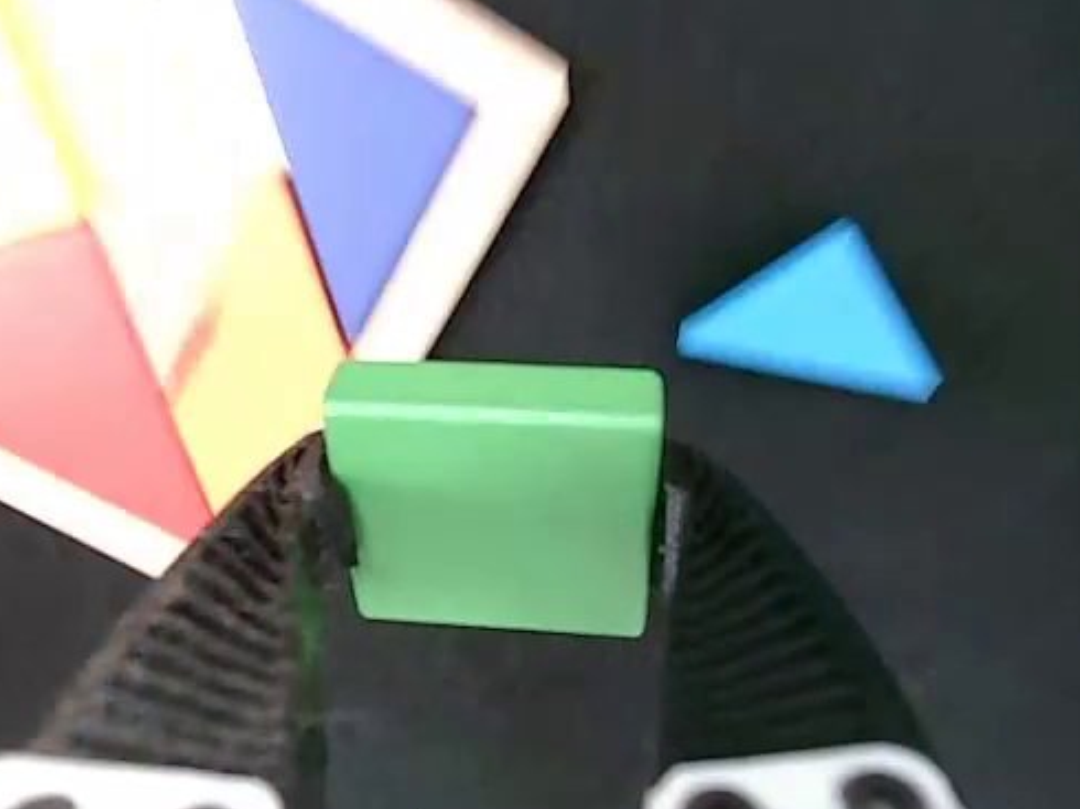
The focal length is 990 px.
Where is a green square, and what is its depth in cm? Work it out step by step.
Position in the image: (501, 483)
Edge pixels: (349, 491), (653, 503)
Size in the image = sqrt((653 - 349)^2 + (503 - 491)^2) = 304 px
Actual size ≈ 3.7 cm
Distance from the camera = focal length * actual size / size in the image = 990 * 3.7 / 304 = 12.0 cm
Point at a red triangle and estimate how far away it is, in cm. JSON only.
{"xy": [7, 340], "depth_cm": 17.5}
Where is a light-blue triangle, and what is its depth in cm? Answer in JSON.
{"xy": [821, 316], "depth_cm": 16.8}
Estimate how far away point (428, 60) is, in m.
0.16
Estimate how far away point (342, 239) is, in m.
0.17
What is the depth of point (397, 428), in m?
0.12
